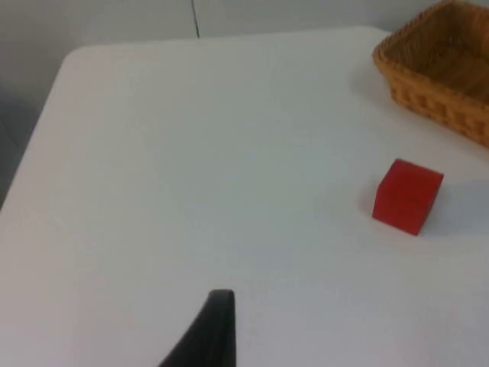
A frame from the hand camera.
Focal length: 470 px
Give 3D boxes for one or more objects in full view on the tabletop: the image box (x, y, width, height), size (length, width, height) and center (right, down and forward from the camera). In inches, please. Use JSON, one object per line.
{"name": "red cube", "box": [372, 159, 72, 76], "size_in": [2.0, 1.9, 2.0], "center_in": [6.5, 0.7, 18.9]}

